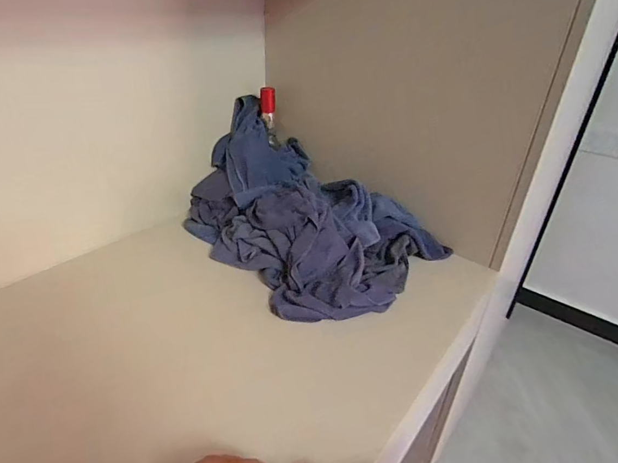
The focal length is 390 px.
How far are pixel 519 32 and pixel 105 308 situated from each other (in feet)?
2.832

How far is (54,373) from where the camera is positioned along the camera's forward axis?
2.204 feet

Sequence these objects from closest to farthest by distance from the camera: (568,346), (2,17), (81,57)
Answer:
(2,17), (81,57), (568,346)

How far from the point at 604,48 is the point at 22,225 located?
1.237 metres

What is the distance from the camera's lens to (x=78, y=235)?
73.8 centimetres

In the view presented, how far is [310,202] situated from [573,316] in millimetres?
1391

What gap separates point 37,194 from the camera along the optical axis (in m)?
0.692

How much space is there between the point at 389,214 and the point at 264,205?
0.229 metres

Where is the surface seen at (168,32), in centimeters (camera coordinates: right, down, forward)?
(-27.4, -38.9, 75.0)

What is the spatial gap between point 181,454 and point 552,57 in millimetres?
914

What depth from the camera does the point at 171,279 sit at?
81.4cm

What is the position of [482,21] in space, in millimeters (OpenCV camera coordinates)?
(301, -364, 670)

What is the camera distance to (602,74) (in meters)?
0.874

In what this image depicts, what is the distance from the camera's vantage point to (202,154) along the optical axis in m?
0.847

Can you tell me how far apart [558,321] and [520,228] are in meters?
0.462

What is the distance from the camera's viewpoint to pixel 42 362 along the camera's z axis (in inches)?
26.16

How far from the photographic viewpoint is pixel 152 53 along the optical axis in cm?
75.6

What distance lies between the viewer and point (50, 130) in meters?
0.700

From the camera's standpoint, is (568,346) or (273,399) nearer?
(273,399)

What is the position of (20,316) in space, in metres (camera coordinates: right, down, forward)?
(-0.480, 0.141, 0.648)

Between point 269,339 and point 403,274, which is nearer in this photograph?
point 403,274

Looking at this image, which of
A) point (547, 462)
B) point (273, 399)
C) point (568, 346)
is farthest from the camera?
point (568, 346)
